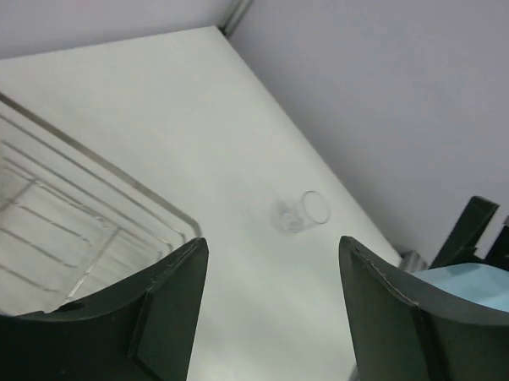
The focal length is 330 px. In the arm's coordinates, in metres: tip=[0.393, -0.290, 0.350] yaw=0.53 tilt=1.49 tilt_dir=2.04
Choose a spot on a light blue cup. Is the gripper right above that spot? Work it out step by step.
Light blue cup: at (489, 286)
Spot straight below the gripper: (116, 352)
Error right in the image ≈ 0.153 m
Error up in the image ≈ 0.006 m
Image right, in the arm's axes = (cos(yaw), sin(yaw)) = (cos(0.53), sin(0.53)) = (0.863, 0.506)
Image up, in the arm's axes = (-sin(yaw), cos(yaw)) = (-0.506, 0.863)
Move = error right · image right + error up · image up = 0.153 · (0.863, 0.506) + 0.006 · (-0.506, 0.863) = (0.129, 0.083) m
Target = tip + move = (0.393, -0.290) + (0.129, 0.083) = (0.522, -0.207) m
Distance to move = √(0.129² + 0.083²) = 0.153 m
Lined up (within 0.02 m)? 0.153 ≥ 0.02, so no
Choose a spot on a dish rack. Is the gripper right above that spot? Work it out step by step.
Dish rack: at (80, 225)
Spot straight below the gripper: (116, 352)
Error right in the image ≈ -0.080 m
Error up in the image ≈ 0.138 m
Image right, in the arm's axes = (cos(yaw), sin(yaw)) = (cos(0.53), sin(0.53)) = (0.863, 0.506)
Image up, in the arm's axes = (-sin(yaw), cos(yaw)) = (-0.506, 0.863)
Move = error right · image right + error up · image up = -0.080 · (0.863, 0.506) + 0.138 · (-0.506, 0.863) = (-0.139, 0.079) m
Target = tip + move = (0.393, -0.290) + (-0.139, 0.079) = (0.254, -0.211) m
Distance to move = √((-0.139)² + 0.079²) = 0.160 m
Lined up (within 0.02 m)? 0.160 ≥ 0.02, so no
